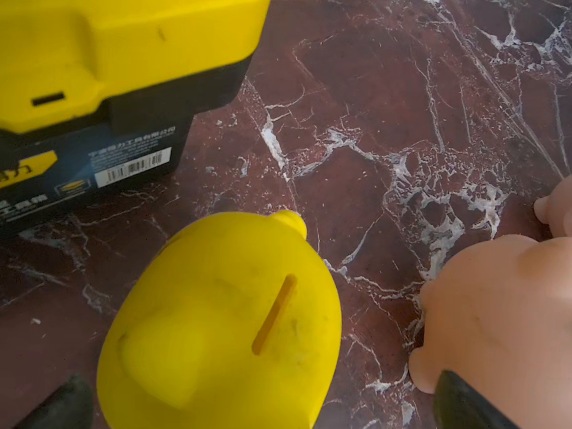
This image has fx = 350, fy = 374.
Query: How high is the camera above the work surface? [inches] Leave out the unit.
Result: 9.0
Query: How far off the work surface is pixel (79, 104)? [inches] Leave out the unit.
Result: 5.3
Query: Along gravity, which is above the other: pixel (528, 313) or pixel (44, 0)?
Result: pixel (44, 0)
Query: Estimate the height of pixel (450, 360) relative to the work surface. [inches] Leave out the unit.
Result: 1.8
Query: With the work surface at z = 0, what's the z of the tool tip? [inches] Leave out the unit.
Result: 5.0
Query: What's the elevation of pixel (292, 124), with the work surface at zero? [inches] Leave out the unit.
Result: 0.0
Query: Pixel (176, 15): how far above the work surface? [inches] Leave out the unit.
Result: 6.1
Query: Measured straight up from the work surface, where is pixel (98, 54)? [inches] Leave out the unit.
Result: 5.8
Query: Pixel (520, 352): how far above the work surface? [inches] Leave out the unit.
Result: 3.1
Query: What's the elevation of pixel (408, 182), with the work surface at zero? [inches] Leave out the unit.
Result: 0.0
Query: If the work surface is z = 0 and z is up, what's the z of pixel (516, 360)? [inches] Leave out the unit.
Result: 3.0
